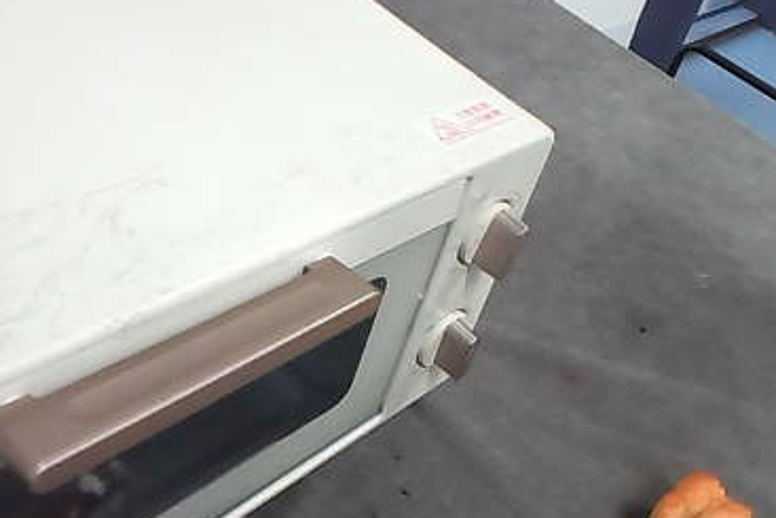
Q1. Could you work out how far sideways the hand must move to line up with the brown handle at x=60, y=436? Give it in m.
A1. 0.115 to the left

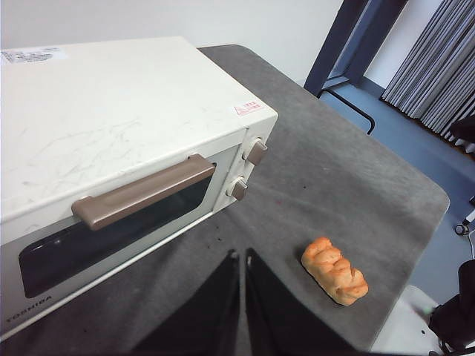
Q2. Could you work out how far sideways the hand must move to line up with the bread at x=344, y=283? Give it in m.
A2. 0.145 to the right

